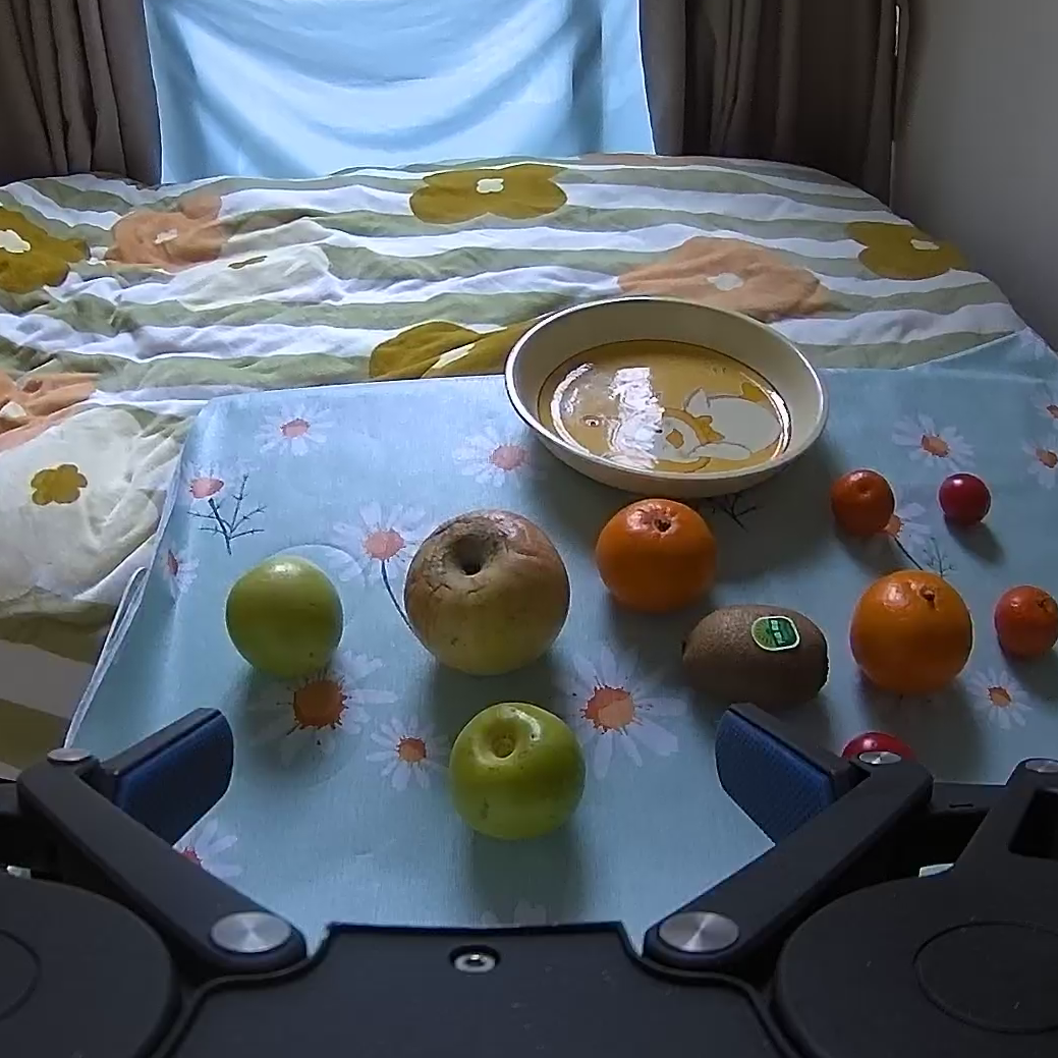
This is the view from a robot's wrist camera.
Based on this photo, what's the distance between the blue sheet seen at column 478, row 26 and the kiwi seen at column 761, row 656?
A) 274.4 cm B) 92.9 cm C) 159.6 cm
C)
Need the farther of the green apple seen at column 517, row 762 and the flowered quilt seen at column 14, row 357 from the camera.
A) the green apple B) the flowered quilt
B)
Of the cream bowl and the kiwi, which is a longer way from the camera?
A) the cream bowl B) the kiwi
A)
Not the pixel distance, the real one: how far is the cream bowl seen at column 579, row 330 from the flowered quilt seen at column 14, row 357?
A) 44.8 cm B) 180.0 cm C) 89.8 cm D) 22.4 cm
C)
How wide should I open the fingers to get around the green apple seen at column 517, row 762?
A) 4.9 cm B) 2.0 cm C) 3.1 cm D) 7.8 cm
A)
